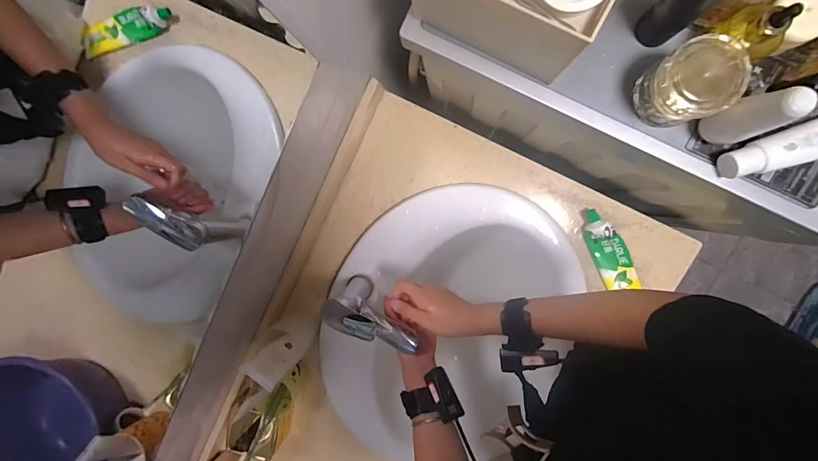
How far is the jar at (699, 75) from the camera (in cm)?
37.3
